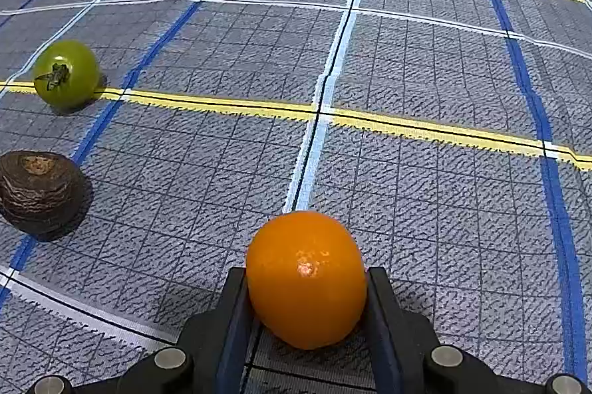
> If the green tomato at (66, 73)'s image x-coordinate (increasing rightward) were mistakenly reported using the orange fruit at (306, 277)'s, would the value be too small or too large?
too large
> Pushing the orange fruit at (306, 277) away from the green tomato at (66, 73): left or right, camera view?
right
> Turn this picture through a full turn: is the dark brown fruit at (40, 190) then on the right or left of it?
left
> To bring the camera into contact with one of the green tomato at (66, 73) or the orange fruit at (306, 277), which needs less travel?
the orange fruit
